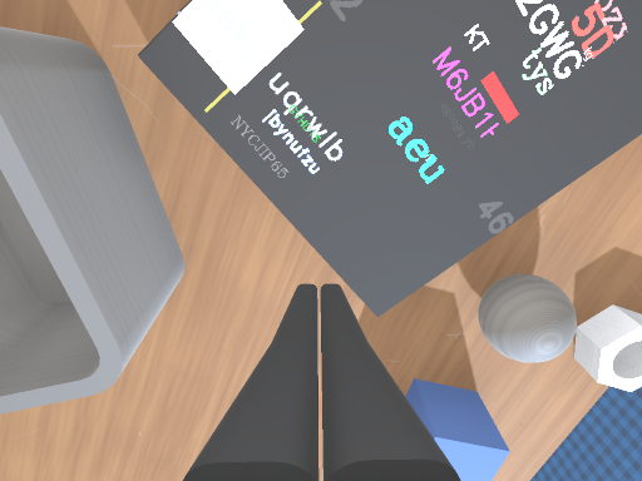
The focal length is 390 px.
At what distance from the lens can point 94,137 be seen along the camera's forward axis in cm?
14.4

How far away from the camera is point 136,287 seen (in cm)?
14.9

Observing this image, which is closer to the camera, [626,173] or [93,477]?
[626,173]

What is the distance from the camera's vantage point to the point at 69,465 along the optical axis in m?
0.251

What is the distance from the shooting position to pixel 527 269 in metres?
0.209

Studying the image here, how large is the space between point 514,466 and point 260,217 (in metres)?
0.240

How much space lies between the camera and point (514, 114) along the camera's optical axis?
158 mm

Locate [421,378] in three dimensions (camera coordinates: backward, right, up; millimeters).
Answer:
(-234, 60, -82)

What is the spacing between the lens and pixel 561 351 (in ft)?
0.587

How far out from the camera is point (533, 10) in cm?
14.5

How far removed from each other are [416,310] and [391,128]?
0.340 ft

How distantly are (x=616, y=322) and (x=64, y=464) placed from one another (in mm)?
337

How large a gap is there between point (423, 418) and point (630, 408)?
519mm

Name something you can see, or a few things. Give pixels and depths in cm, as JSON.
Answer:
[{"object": "bin", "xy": [78, 224], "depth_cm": 12.4}, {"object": "cube", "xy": [460, 429], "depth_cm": 20.5}, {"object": "ball", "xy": [527, 318], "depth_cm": 17.5}, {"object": "nut", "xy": [607, 342], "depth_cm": 20.5}, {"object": "book", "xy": [406, 115], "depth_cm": 15.7}]

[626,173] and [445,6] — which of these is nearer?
[445,6]

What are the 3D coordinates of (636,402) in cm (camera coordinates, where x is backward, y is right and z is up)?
(-54.0, 43.2, -22.3)

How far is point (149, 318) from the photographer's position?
157 mm
